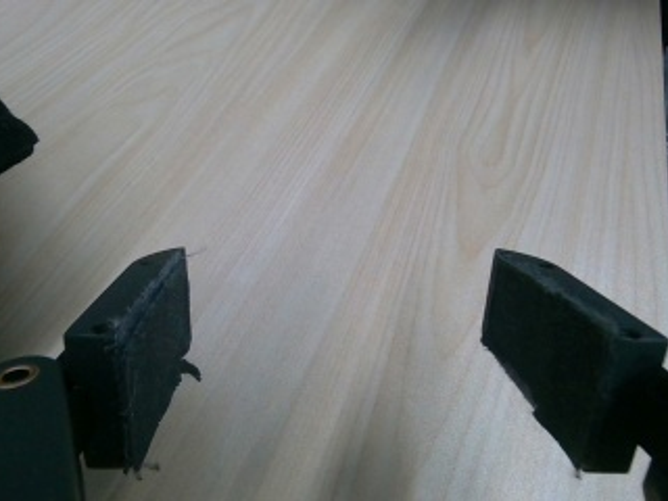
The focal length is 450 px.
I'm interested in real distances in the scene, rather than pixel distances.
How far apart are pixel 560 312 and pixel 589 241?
11.4 cm

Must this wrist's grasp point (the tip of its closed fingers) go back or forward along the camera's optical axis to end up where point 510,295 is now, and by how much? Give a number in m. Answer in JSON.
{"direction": "back", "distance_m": 0.018}

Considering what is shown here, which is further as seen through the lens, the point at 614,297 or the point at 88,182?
the point at 88,182

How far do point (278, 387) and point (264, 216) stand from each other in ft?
0.229

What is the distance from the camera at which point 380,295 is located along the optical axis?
0.522 ft

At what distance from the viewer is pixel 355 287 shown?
16.1cm

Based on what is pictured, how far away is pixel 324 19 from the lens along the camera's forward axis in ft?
0.896

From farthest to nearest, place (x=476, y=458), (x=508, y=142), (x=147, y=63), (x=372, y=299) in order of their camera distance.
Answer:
(x=147, y=63), (x=508, y=142), (x=372, y=299), (x=476, y=458)

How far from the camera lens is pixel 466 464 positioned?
128 mm

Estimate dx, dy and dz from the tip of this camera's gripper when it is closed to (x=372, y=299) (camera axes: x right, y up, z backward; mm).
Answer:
(12, -10, -45)

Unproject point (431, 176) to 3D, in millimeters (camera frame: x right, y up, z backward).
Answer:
(40, 31, -195)

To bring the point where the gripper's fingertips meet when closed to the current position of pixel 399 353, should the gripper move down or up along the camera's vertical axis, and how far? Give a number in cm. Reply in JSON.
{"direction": "down", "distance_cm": 2.7}

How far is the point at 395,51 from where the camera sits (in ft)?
0.832

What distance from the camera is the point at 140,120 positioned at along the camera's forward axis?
21.1 cm

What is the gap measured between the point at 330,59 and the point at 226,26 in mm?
72

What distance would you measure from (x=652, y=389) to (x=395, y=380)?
0.256ft

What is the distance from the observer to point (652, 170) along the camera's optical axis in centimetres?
20.4

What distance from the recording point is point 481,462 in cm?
12.8

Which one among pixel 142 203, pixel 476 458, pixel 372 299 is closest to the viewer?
pixel 476 458

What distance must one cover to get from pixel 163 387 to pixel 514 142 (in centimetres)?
18.7

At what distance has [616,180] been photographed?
0.199m

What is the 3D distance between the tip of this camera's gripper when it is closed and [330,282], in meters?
0.049

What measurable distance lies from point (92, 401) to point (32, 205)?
149mm

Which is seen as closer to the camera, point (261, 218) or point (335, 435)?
point (335, 435)

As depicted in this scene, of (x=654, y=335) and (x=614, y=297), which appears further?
(x=614, y=297)

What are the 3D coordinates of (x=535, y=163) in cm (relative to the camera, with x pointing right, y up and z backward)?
(8.7, 3.8, -20.3)

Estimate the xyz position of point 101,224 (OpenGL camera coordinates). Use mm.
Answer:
(-93, 10, -172)
